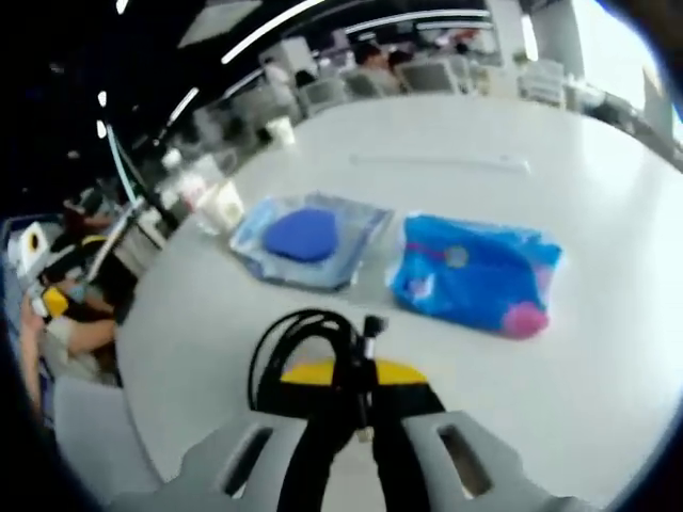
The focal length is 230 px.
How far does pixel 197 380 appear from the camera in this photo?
17.6 centimetres

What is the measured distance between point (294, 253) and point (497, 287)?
196mm

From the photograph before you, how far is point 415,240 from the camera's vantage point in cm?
16.8

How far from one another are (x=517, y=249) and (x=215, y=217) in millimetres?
356

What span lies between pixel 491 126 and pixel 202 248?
62.4 centimetres

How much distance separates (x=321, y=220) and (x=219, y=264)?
0.570 feet

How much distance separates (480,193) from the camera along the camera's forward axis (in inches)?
9.01

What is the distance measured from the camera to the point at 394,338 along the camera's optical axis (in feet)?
0.519

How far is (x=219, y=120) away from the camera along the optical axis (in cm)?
337.1

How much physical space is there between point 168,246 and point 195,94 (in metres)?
4.887

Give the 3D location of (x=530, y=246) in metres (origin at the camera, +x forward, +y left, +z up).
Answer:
(0.129, -0.133, 0.009)

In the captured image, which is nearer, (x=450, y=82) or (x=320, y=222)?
(x=320, y=222)

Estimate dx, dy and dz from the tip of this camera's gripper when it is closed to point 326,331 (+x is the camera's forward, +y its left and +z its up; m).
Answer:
(0.004, 0.026, 0.012)

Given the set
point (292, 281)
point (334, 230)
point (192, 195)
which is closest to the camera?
point (292, 281)

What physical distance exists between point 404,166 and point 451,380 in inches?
11.30

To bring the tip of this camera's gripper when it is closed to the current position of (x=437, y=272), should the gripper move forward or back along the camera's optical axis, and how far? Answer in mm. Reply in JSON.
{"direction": "forward", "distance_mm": 40}

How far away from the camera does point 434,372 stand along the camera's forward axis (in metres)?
0.133

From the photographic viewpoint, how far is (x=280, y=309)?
0.680 ft

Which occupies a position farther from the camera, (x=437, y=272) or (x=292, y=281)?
(x=292, y=281)

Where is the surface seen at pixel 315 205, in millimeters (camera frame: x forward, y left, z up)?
(286, 46, 71)

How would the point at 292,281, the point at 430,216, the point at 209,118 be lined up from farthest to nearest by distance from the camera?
the point at 209,118 > the point at 292,281 > the point at 430,216

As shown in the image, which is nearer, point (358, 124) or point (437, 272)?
point (437, 272)

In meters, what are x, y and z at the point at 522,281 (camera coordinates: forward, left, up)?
(0.128, -0.123, -0.015)

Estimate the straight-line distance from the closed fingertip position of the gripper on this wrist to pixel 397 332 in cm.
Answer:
4.0

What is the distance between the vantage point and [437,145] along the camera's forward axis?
1.093ft

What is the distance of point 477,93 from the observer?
1.375 m

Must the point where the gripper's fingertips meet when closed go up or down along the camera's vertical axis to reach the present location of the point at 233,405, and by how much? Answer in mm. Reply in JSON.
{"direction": "down", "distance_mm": 75}
